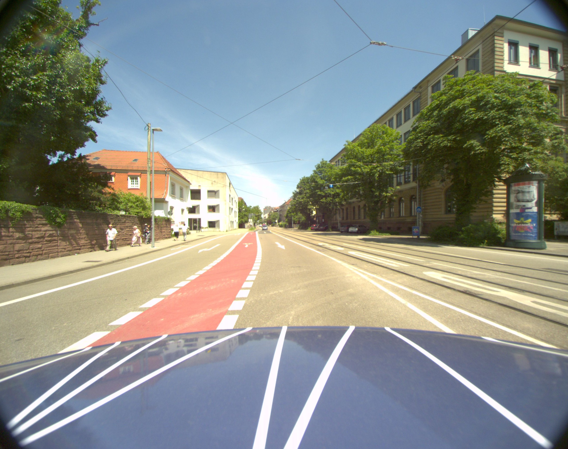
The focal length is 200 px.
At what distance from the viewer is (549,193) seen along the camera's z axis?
1674 centimetres

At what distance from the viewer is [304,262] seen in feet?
29.8

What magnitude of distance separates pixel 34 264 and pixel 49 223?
1.95 metres

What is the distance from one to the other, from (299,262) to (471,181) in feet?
45.7

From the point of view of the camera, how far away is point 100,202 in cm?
1321

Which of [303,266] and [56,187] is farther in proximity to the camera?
[56,187]

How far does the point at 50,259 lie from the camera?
944cm

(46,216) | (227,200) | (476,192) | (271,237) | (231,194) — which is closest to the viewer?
(46,216)

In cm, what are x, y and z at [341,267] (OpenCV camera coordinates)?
(221, 160, 782)

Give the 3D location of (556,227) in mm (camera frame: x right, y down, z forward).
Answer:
(21667, 25, 15934)

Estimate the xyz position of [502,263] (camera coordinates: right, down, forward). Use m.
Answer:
(8.99, 1.53, 8.26)

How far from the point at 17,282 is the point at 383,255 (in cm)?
1430

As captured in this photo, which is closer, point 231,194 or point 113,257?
point 113,257

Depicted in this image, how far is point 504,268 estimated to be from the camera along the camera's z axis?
7.40 metres

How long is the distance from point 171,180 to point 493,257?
30.0 m

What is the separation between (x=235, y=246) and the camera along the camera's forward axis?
15959 mm

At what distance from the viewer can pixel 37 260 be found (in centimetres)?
887

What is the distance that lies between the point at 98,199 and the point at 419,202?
33.3m

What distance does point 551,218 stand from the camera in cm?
1886

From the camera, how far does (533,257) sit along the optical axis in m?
10.5

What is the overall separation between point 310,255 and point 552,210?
21.4 meters

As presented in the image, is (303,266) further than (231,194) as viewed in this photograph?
No

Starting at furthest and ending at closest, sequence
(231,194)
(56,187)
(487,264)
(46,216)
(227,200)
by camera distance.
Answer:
(231,194) > (227,200) > (56,187) > (46,216) > (487,264)
